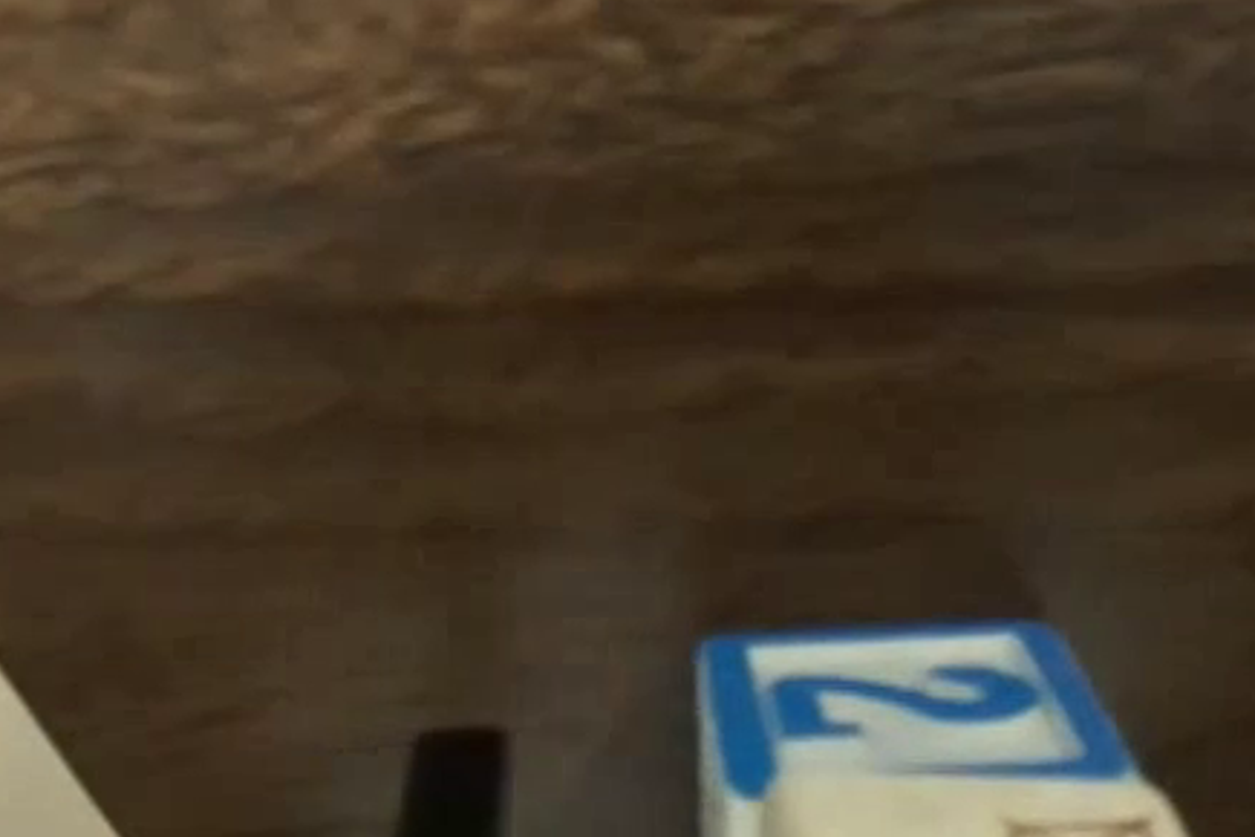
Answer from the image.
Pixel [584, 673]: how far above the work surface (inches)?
0.0 inches.

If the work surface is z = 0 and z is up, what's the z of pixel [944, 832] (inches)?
1.6 inches.

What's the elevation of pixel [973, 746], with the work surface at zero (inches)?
1.0 inches.

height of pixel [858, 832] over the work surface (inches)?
1.6 inches.

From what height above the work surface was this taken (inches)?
6.3 inches.

